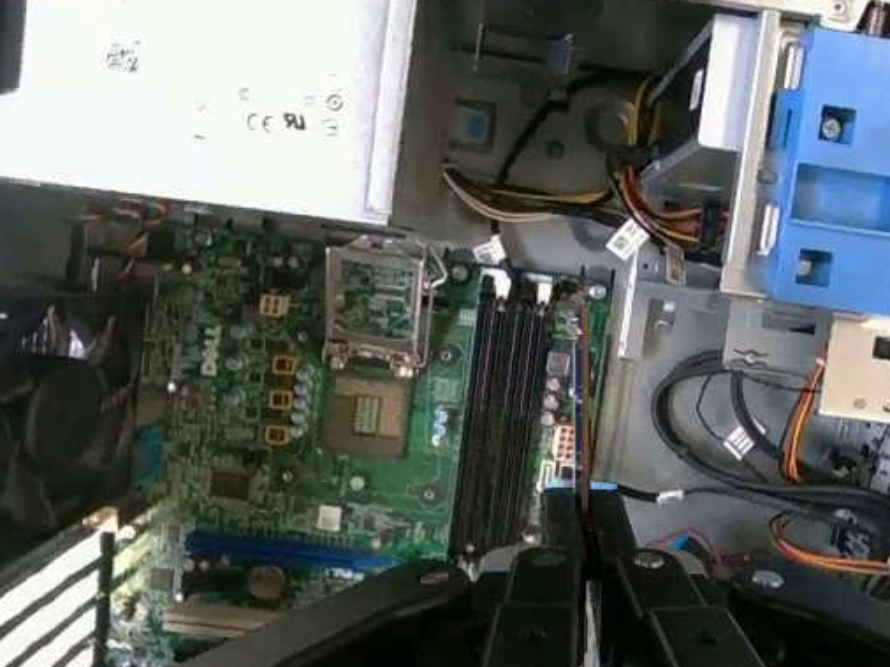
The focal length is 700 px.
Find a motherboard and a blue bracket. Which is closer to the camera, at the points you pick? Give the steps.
Motherboard: at (370, 396), depth ≈ 36.1 cm
Blue bracket: at (846, 129), depth ≈ 21.0 cm
Comparison: 21.0 < 36.1
Closer: blue bracket
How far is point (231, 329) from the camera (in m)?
0.35
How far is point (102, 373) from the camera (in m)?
0.28
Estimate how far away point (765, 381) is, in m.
0.38
